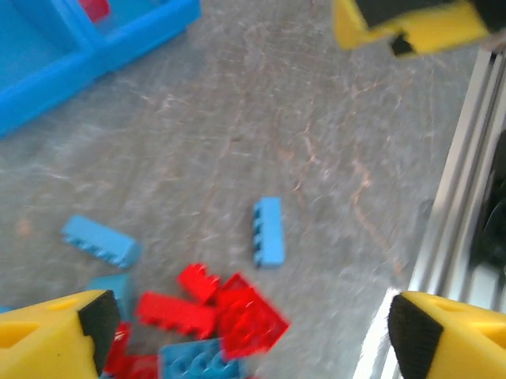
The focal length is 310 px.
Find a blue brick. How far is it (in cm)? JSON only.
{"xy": [106, 244], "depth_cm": 27.0}
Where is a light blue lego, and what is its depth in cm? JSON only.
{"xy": [198, 359], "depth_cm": 24.1}
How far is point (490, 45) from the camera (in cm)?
47.0
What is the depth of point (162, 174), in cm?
33.9
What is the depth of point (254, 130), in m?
0.372
